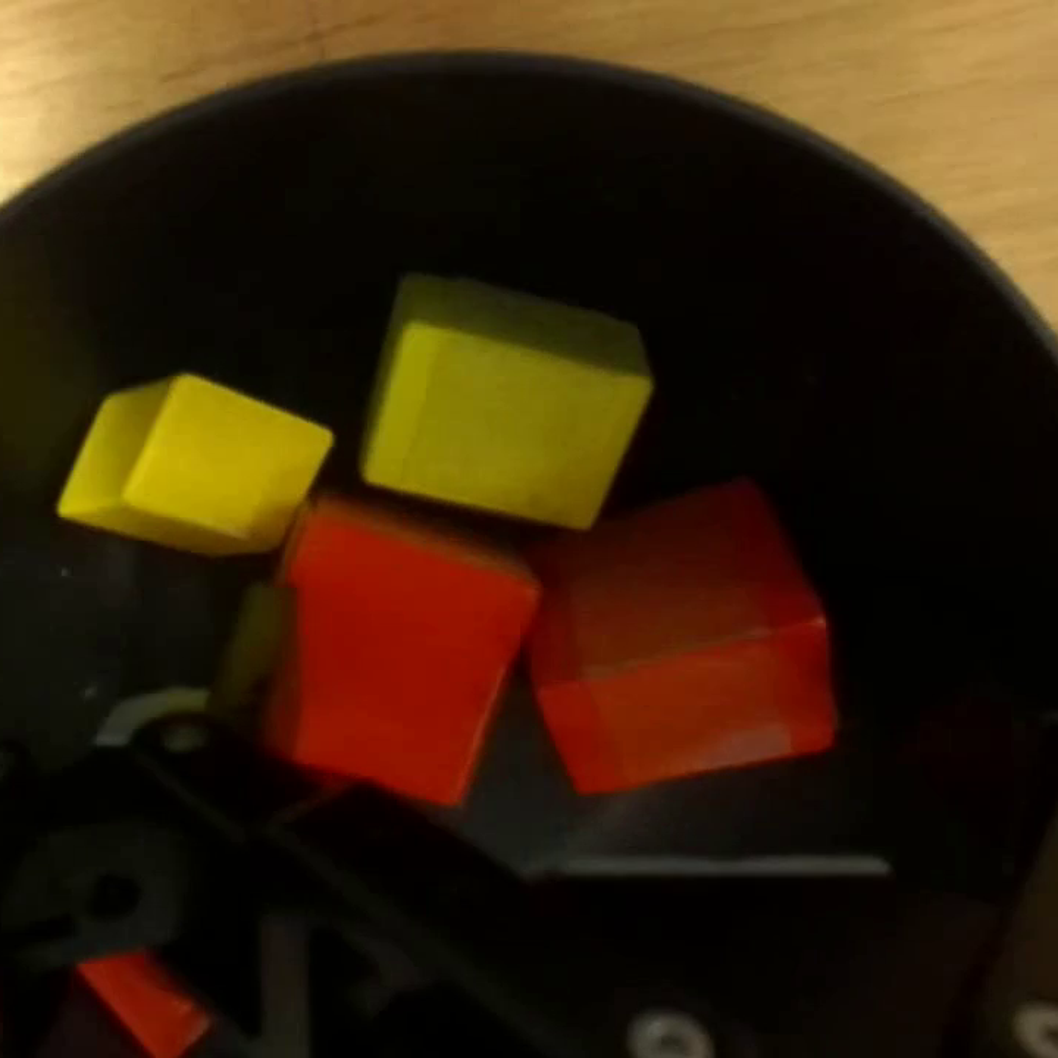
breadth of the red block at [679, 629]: 4.1 centimetres
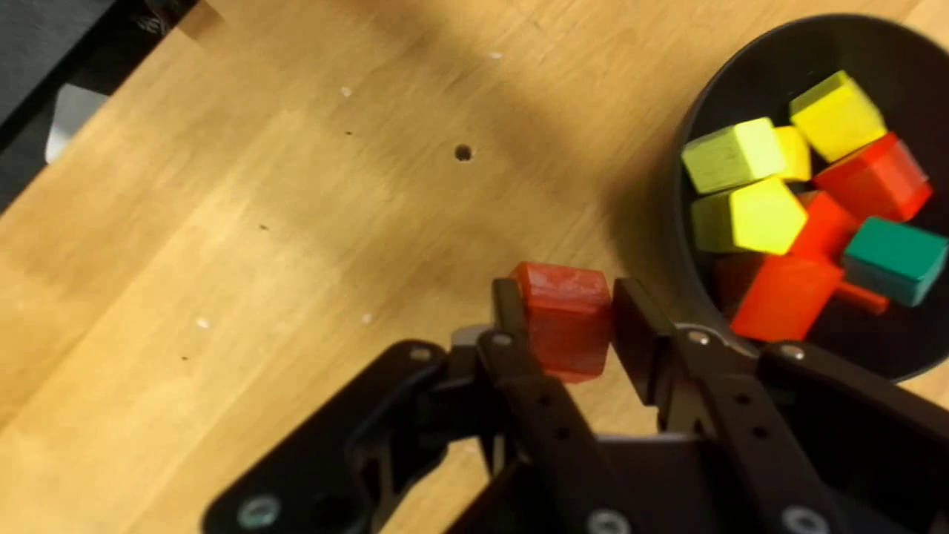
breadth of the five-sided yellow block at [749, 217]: 3.1 centimetres
